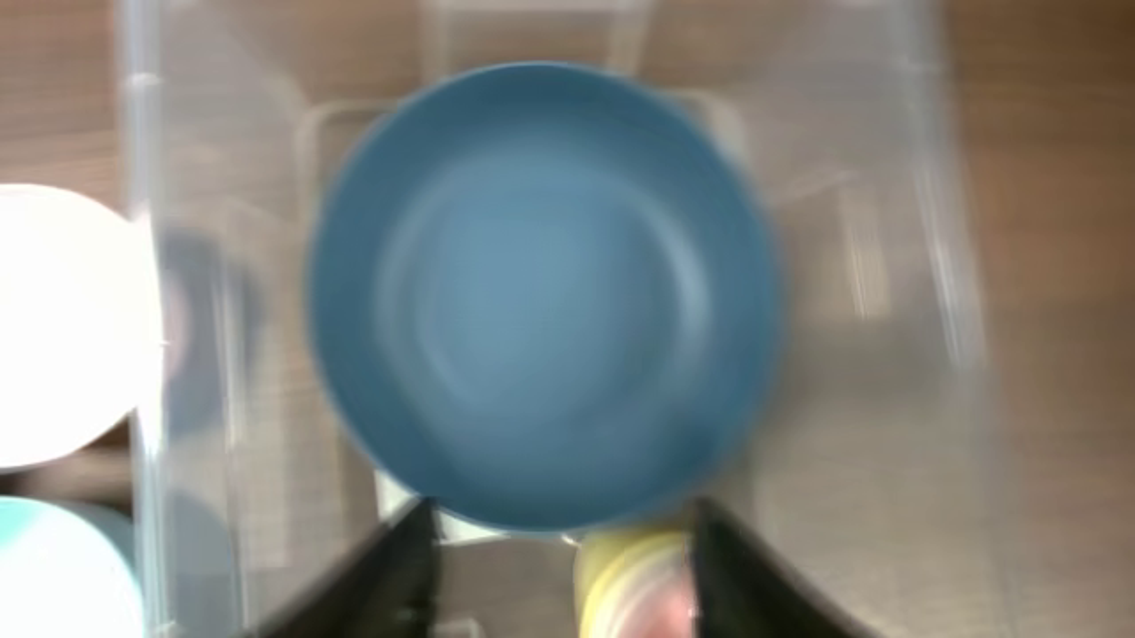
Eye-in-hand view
Depth of the blue bowl at x=545, y=282 from the viewer?
A) 12 inches B) 7 inches C) 4 inches
-> A
How wide must the gripper open to fit around the blue bowl at x=545, y=282?
A) 3 inches B) 13 inches C) 5 inches D) 8 inches
-> D
